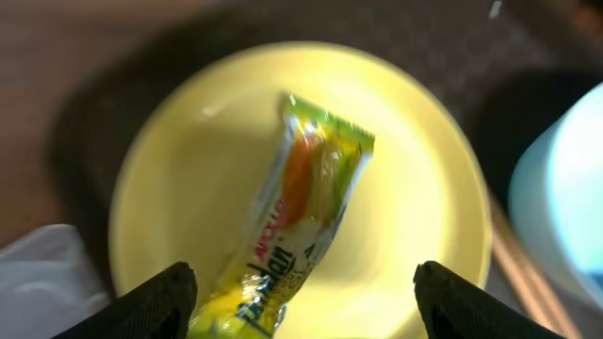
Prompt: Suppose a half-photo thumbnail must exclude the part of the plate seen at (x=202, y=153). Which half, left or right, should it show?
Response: Right

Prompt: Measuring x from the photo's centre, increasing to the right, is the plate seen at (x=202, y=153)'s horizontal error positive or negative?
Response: Negative

